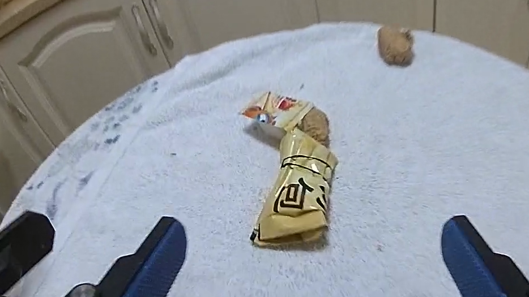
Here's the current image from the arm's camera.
Q: What's the minimum gripper opening that fits around the brown crumpled ball, in m? Digits only.
A: 0.032
Q: Ranking the crumpled gold wrapper and the brown crumpled ball by distance from the camera, which comes out farther?
A: brown crumpled ball
